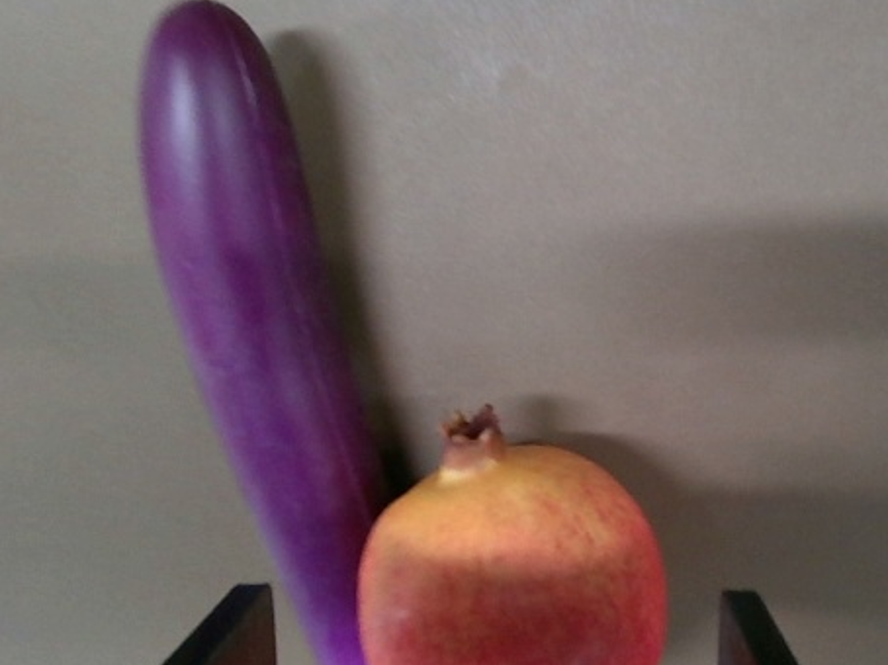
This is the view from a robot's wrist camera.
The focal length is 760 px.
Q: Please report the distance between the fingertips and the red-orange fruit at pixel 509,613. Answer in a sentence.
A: The distance from the fingertips to the red-orange fruit at pixel 509,613 is 6 mm.
